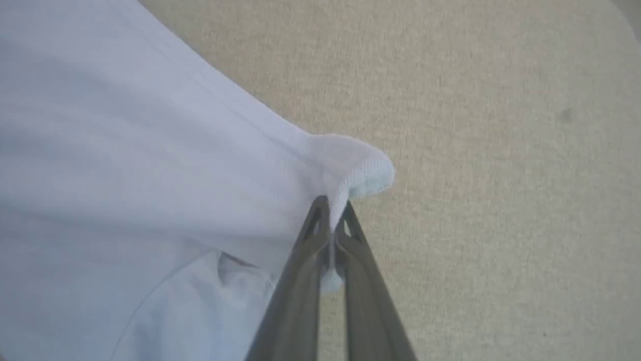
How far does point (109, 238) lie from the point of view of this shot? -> 14.9 centimetres
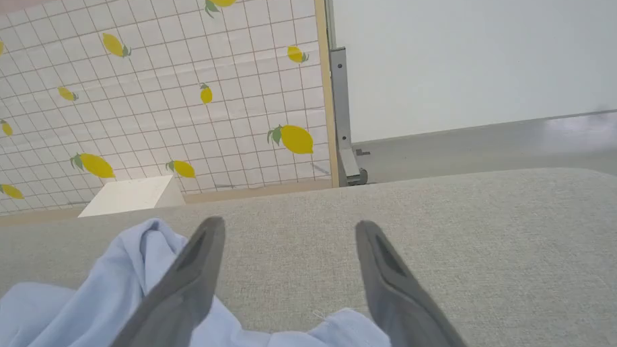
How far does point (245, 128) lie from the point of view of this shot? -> 84.8 centimetres
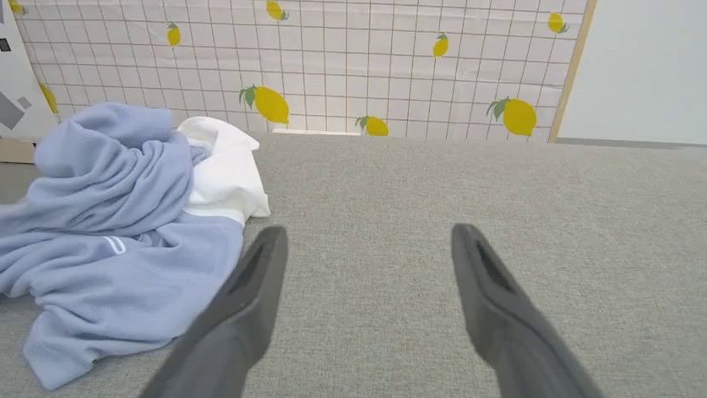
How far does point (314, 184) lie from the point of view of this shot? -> 37.5 centimetres
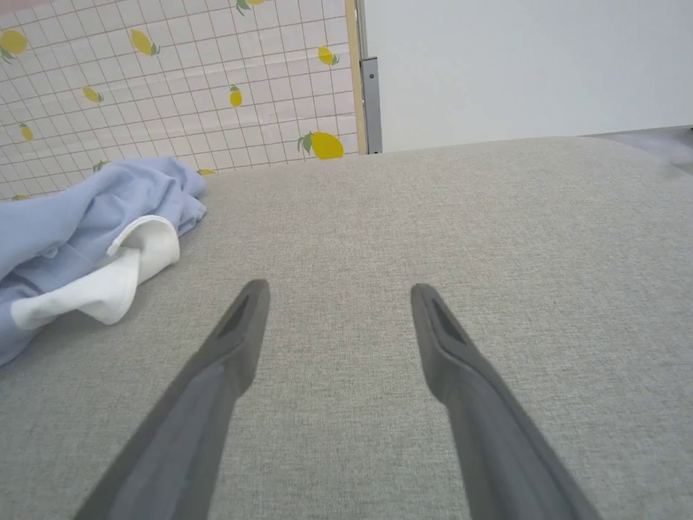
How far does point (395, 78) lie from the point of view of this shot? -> 97.7 centimetres
